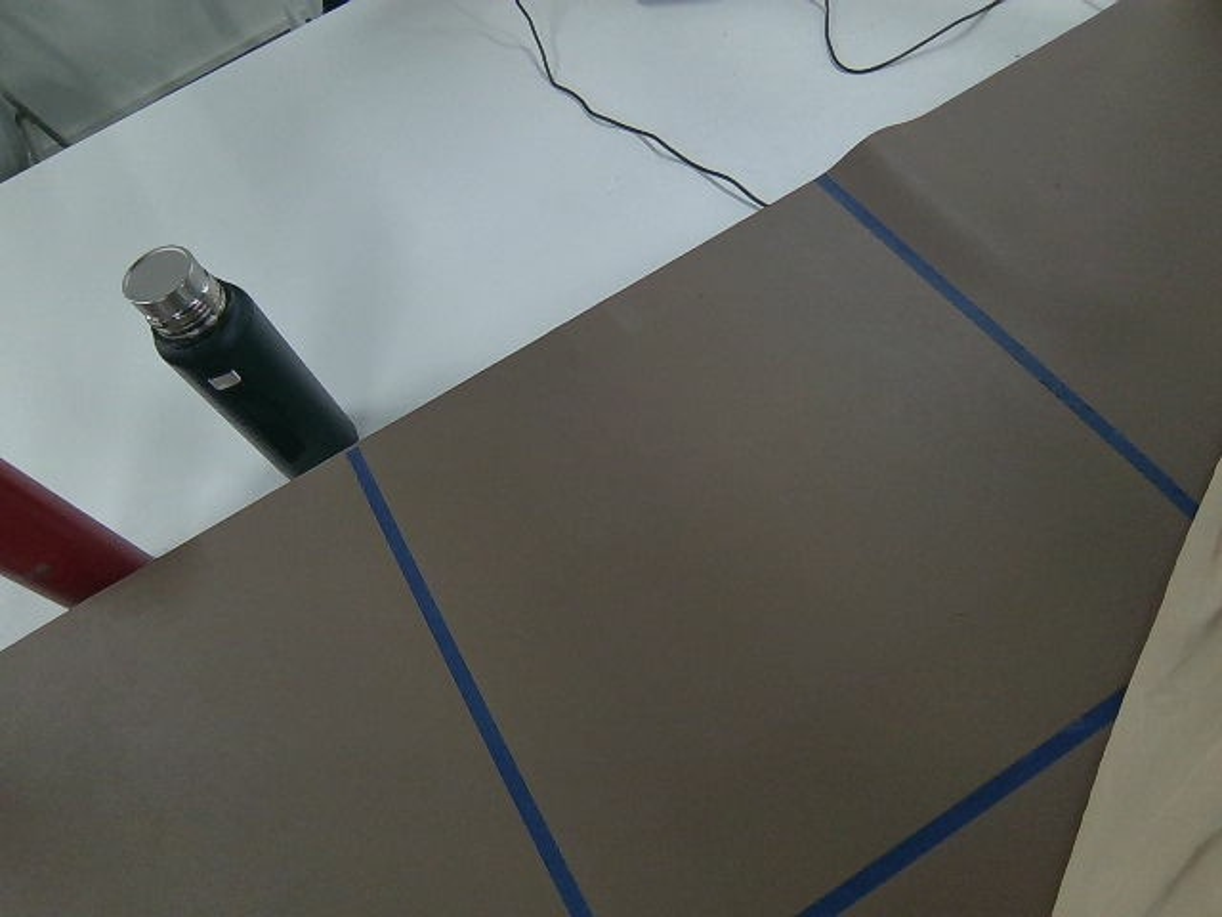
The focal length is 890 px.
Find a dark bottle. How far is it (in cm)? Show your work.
Position in the image: (214, 335)
Edges: (202, 395), (272, 324)
Span in pixels = √((272 − 202)² + (395 − 324)²) = 100 px
Physical span ≈ 6.6 cm
Distance from the camera = focal length × physical span / span in pixels = 890 × 6.6 / 100 = 58.7 cm
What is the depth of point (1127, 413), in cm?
53.4
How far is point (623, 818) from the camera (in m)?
0.47
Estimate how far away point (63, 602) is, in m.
0.63
